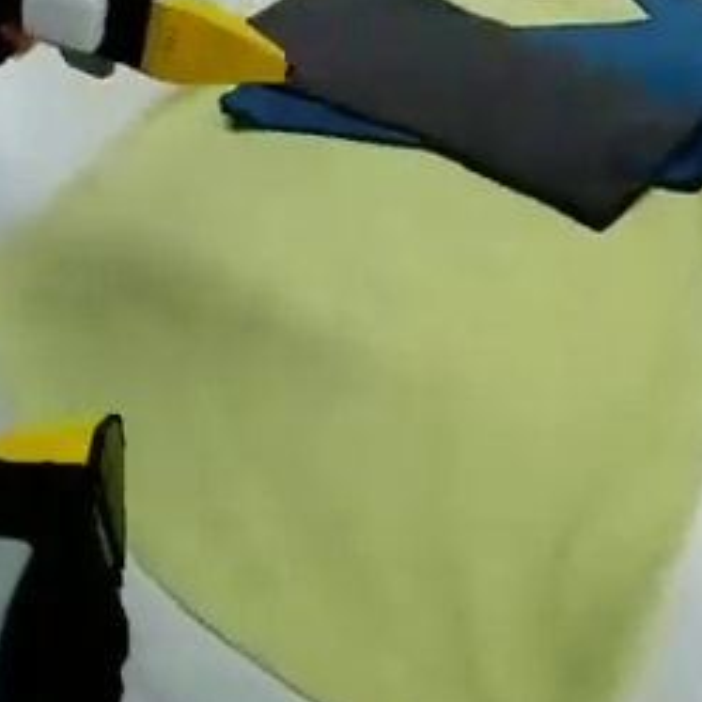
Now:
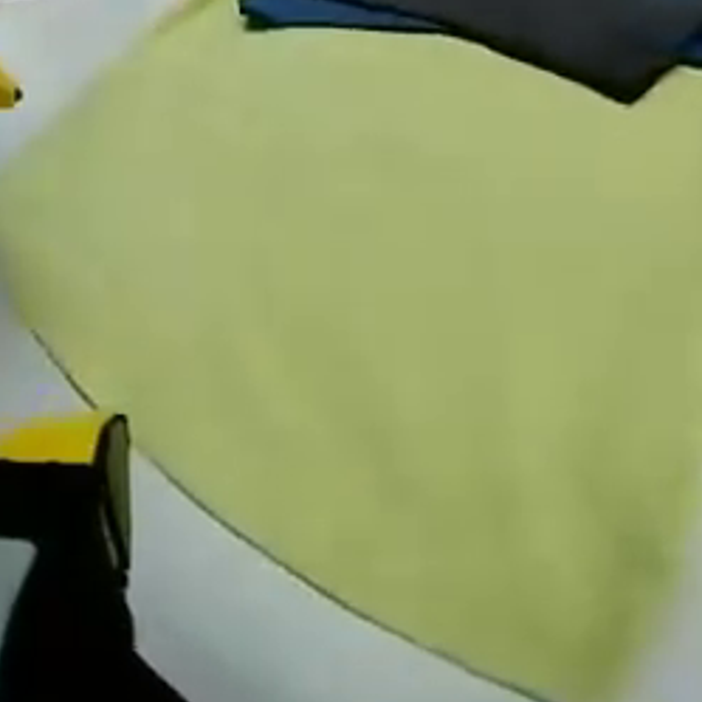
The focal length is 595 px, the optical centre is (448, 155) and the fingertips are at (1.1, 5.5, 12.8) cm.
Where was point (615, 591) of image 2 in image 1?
out of view
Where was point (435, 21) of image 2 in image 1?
[413, 133]
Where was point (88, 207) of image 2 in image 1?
[72, 307]
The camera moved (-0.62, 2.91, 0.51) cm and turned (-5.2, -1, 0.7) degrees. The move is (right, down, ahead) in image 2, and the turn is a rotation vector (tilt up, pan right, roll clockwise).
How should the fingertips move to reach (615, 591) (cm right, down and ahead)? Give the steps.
Same point in image 1: out of view, so can't triangulate
Estimated depth ≈ 11.3 cm
Right of the camera ≈ 4.1 cm
Down from the camera ≈ 10.7 cm
Offset = (right, down, depth) - fingertips = (4.1, 10.7, 11.3) - (1.1, 5.5, 12.8) = (3.0, 5.2, -1.5) cm
Is that point where the fingertips would close? no
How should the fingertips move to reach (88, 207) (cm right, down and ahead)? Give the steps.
Same point in image 1: (72, 307)
Lens distortion: too large to triangulate
Estimated depth ≈ 24.4 cm
Right of the camera ≈ -17.0 cm
Down from the camera ≈ 2.4 cm
Offset = (right, down, depth) - fingertips = (-17.0, 2.4, 24.4) - (1.1, 5.5, 12.8) = (-18.1, -3.1, 11.6) cm
Is that point where the fingertips would close? no
